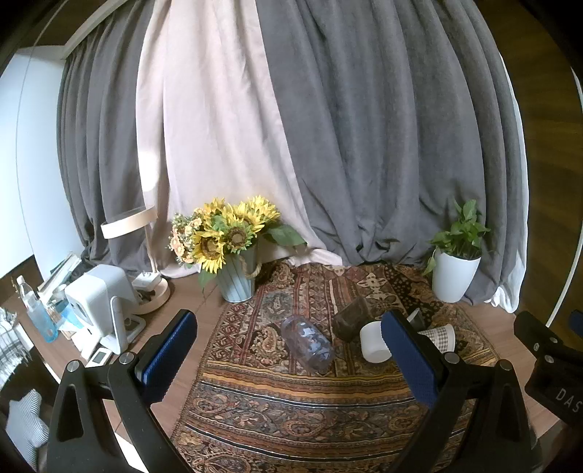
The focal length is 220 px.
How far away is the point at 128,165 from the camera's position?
610 millimetres

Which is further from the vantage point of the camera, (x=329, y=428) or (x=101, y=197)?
(x=101, y=197)

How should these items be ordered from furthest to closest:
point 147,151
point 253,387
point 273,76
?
point 147,151 → point 273,76 → point 253,387

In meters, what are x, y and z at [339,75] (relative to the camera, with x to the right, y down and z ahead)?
(0.121, -0.409, 0.409)

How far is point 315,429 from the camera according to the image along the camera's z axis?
0.27 metres

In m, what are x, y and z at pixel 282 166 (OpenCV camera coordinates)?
(-0.018, -0.227, 0.606)

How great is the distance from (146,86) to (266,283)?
2.521ft

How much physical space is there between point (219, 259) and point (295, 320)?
0.659 ft

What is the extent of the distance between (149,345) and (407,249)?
0.64m

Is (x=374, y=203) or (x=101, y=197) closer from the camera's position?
(x=374, y=203)

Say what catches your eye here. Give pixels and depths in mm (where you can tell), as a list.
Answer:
- lamp [159,298]: 578 mm
- white cup [375,342]: 370 mm
- clear plastic cup [308,344]
- patterned rug [292,393]: 337 mm
- white potted plant [453,269]: 448 mm
- checked paper cup [439,337]: 338 mm

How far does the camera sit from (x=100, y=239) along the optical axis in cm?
76.8

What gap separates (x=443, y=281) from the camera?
49.0 cm

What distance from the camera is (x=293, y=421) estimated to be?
0.28m

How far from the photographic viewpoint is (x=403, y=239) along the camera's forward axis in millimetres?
551

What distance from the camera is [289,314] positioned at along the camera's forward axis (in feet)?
1.78

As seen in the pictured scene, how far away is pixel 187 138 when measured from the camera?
21.58 inches

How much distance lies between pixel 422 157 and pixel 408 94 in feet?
0.66
